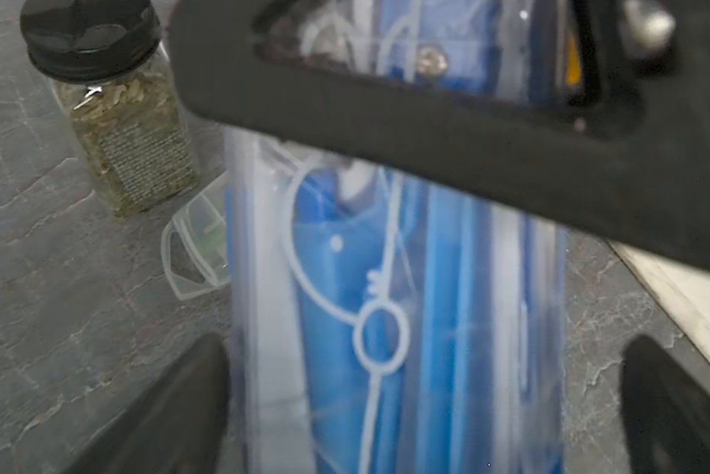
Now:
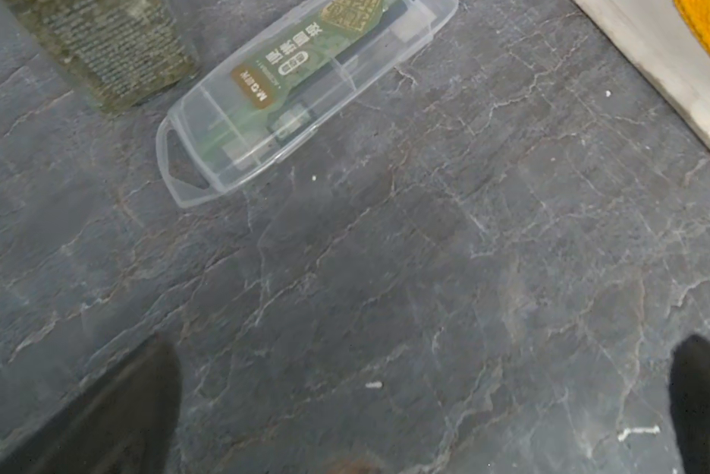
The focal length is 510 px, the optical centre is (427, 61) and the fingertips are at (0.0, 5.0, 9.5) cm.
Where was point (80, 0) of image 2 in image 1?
[128, 125]
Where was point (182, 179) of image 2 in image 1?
[181, 275]
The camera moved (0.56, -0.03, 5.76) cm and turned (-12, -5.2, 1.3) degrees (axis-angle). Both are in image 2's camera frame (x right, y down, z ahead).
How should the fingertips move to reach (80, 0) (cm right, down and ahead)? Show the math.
Match in image 1: (128, 125)
Lens distortion: small
With the camera's turn undone = (128, 125) rotated by (12, 5.2, -1.3) degrees = (189, 23)
Parallax in x = 189 − 80 = 109 px
Pixels from centre = 189 − 427 = -238 px
Depth = (focal length × move right − pixels from centre × move ahead) / parallax = (510 × 0.56 − (-238) × 5.76) / 109 = (285.6 − (-1370.88)) / 109 = 1656.48 / 109 = 15.2 cm
Right of the camera = (x − centre x) × depth / focal length = (80 − 427) × 15.2 / 510 = -10.3 cm
Down from the camera = (y − centre y) × depth / focal length = (0 − 61) × 15.2 / 510 = -1.8 cm
From the fingertips = (right, down, depth) − fingertips = (-10.3, -1.8, 15.2) − (0.0, 5.0, 9.5) = (-10.3, -6.8, 5.7) cm
Would closing now pinch that exact spot? no
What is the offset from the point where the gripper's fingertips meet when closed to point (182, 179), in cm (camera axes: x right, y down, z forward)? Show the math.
Match in image 1: (181, 275)
Lens distortion: small
With the camera's turn undone = (181, 275) rotated by (12, 5.2, -1.3) degrees = (252, 157)
Parallax in x = 252 − 182 = 70 px
Pixels from centre = 252 − 427 = -175 px
Depth = (focal length × move right − pixels from centre × move ahead) / parallax = (510 × 0.56 − (-175) × 5.76) / 70 = (285.6 − (-1008)) / 70 = 1293.6 / 70 = 18.5 cm
Right of the camera ≈ -9.0 cm
Down from the camera ≈ 4.0 cm
From the fingertips = (right, down, depth) − fingertips = (-9.0, 4.0, 18.5) − (0.0, 5.0, 9.5) = (-9.0, -1.0, 9.0) cm
Would closing now pinch that exact spot? no
